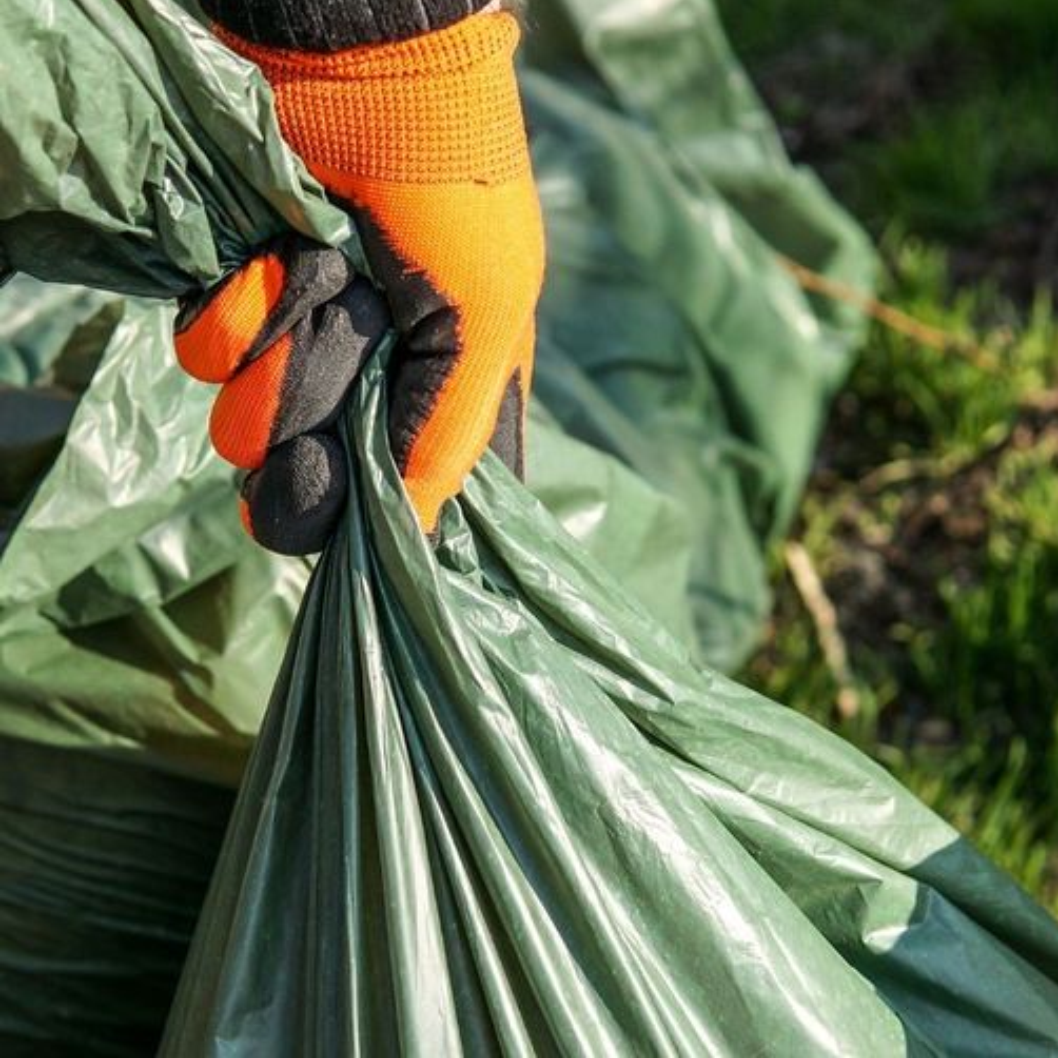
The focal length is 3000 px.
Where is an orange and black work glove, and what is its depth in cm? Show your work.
Location: (422, 270)
Endpoints: (304, 549), (464, 22)
Apparent size = sqrt((464 - 304)**2 + (549 - 22)**2) = 551 px
True size ~ 16.2 cm
Depth = focal length * true size / apparent size = 3000 * 16.2 / 551 = 88.2 cm
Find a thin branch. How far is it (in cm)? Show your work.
Location: (892, 317)
Endpoints: (778, 258), (1000, 367)
Apparent size = sqrt((1000 - 778)**2 + (367 - 258)**2) = 247 px
True size ~ 12.8 cm
Depth = focal length * true size / apparent size = 3000 * 12.8 / 247 = 155.5 cm
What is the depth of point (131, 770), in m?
1.045
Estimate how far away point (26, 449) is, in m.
1.036
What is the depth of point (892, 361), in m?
1.579
